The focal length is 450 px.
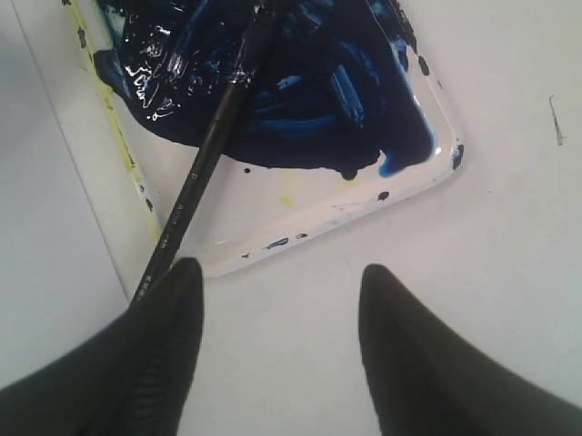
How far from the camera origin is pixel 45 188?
27.9cm

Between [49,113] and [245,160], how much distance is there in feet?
0.42

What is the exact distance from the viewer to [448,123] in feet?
0.97

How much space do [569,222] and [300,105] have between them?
18.9 cm

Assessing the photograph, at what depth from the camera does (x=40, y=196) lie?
0.910ft

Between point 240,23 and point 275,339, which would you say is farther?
point 240,23

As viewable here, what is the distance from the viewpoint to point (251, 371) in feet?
0.85

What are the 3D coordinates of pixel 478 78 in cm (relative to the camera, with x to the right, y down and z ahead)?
(13.1, -8.3, 31.3)

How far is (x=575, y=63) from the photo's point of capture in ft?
1.05

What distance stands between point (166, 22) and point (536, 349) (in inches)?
12.08

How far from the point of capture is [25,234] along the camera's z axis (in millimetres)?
272

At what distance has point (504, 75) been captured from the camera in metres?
0.32

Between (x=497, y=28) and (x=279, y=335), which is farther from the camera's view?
(x=497, y=28)

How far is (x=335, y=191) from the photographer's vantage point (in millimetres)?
283

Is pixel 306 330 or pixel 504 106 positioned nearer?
pixel 306 330

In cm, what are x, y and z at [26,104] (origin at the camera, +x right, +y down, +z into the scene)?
(-17.0, -6.0, 29.2)

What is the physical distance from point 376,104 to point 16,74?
0.24 meters

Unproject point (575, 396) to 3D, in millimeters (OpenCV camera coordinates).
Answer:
(168, 117, 265)

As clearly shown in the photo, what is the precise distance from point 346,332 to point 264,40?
0.19 m

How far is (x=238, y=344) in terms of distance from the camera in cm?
26.2

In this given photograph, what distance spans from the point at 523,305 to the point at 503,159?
0.09m
